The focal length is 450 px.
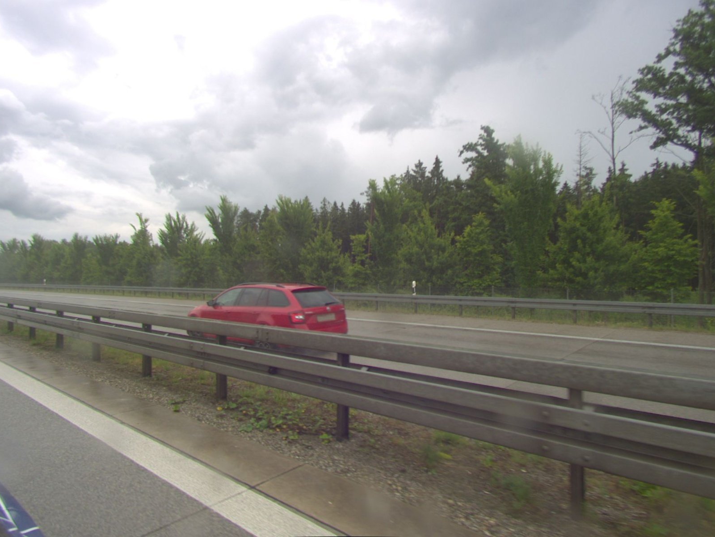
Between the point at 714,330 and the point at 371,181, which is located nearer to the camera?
the point at 714,330

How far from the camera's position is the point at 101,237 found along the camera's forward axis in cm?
4546

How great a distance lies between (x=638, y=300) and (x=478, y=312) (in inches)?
1050

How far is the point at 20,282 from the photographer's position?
62446mm

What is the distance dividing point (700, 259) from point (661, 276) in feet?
4.18

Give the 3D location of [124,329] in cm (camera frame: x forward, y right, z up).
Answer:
(1362, -722, -181)

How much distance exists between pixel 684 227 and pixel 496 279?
6823 mm

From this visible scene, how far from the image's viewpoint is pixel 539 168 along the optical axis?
17707 millimetres

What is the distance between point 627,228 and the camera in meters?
16.6

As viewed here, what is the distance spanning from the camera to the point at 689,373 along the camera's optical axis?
2418 millimetres

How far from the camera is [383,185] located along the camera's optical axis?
2360cm

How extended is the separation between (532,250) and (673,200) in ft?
16.5

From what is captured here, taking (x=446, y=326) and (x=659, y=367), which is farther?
(x=446, y=326)

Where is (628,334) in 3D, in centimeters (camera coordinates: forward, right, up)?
(1144, 684, -163)

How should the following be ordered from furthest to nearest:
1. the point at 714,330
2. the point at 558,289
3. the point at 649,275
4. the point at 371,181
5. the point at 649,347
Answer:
the point at 371,181 > the point at 558,289 > the point at 649,275 > the point at 714,330 > the point at 649,347

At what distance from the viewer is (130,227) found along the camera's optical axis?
41.7 metres

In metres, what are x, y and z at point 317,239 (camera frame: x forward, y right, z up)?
(28.86, -2.63, 1.83)

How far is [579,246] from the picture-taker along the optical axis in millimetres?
17411

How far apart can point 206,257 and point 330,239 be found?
12669 millimetres

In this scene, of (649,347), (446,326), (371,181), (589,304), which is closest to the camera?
(446,326)

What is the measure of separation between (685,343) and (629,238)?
305 inches

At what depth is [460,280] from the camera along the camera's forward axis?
67.7 ft

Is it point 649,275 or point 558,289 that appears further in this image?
point 558,289
